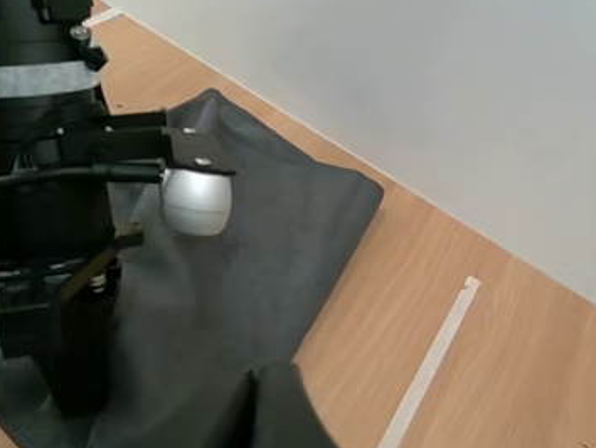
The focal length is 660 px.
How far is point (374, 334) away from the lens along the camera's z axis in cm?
48.7

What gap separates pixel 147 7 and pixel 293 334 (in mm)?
385

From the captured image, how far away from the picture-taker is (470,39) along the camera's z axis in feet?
1.652

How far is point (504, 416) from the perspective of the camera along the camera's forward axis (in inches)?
18.40

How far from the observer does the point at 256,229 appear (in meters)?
0.520

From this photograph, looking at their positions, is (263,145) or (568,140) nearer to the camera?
(568,140)

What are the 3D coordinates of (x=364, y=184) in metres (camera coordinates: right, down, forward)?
(0.058, -0.034, 0.562)

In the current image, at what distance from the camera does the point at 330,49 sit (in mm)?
577

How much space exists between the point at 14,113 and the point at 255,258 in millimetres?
249

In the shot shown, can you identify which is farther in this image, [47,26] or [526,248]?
[526,248]

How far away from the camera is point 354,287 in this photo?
51.4 cm

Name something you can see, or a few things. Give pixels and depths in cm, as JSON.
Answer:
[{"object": "towel", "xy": [280, 209], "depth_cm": 54.2}]

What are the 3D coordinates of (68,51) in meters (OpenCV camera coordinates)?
(-0.099, -0.075, 0.285)

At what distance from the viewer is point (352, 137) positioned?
0.617m

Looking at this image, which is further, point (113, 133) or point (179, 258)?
point (179, 258)

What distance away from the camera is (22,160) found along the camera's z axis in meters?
0.280

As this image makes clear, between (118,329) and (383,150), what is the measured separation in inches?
11.71

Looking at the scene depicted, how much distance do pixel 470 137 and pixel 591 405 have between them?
23.7 cm
